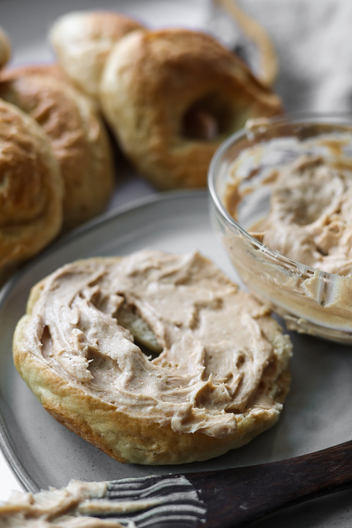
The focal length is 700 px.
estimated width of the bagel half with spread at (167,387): 10.0 cm
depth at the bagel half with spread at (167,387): 24.3 cm
